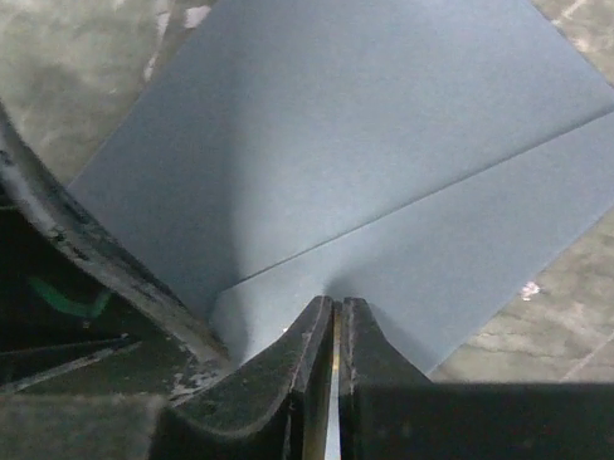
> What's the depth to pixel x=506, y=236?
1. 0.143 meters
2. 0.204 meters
1
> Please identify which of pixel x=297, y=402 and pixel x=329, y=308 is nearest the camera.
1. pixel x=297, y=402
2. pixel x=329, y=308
1
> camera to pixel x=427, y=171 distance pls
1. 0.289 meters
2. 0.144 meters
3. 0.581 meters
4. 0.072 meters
2
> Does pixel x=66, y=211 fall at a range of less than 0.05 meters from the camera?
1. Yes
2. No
2
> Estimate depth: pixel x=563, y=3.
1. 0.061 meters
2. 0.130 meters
2
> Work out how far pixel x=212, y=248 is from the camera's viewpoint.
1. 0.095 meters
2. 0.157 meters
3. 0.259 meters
2
